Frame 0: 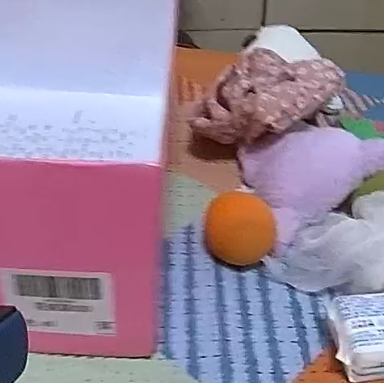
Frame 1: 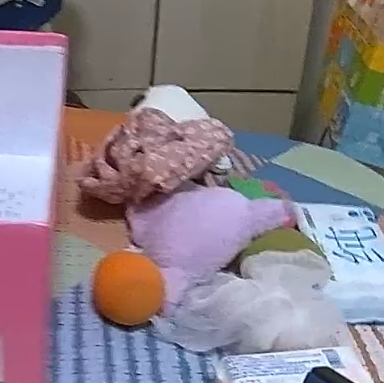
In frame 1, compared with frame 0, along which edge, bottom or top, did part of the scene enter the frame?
top
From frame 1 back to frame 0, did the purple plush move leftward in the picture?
no
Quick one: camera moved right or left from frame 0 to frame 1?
right
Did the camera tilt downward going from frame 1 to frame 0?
yes
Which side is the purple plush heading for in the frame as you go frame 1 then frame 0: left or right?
right
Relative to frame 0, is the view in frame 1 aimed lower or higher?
higher
